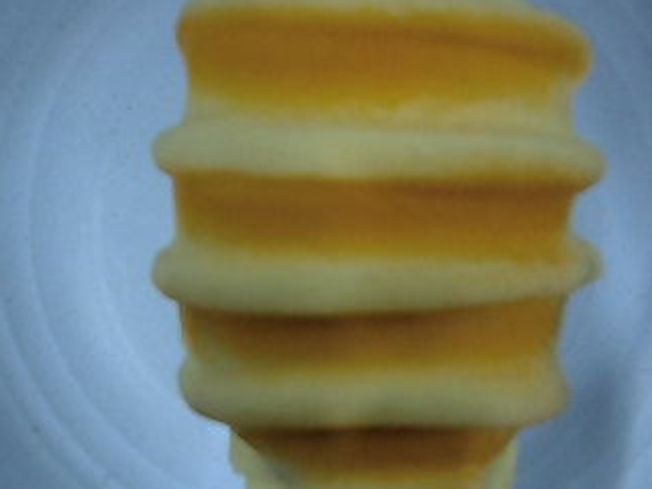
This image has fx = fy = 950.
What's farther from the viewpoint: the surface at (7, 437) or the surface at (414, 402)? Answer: surface at (7, 437)
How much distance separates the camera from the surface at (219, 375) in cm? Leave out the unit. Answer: 12.6
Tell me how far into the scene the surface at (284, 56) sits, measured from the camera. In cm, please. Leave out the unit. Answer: 11.8
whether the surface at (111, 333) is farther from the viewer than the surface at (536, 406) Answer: Yep.
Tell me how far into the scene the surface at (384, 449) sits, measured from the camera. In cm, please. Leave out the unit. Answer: 12.7
